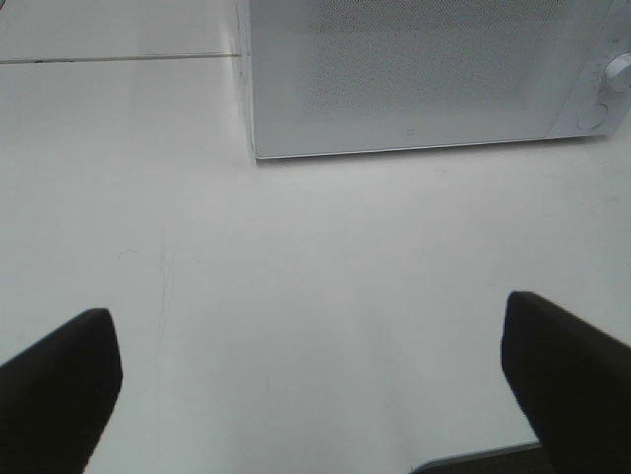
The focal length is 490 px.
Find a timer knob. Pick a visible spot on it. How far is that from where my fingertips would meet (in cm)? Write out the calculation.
Where the fingertips would meet: at (313, 343), depth ≈ 12.1 cm
Timer knob: at (618, 69), depth ≈ 51.7 cm
Forward = object depth − fingertip depth = 51.7 − 12.1 = 39.6 cm
Right of the fingertips ≈ 32.1 cm
Down from the fingertips ≈ -18.5 cm
Total distance = √(forward² + right² + down²) = √(39.6² + 32.1² + (-18.5)²) = 54.2 cm
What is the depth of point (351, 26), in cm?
44.0
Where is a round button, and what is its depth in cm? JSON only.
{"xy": [595, 116], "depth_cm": 58.2}
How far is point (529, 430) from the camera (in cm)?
37.0
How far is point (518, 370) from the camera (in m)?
0.115
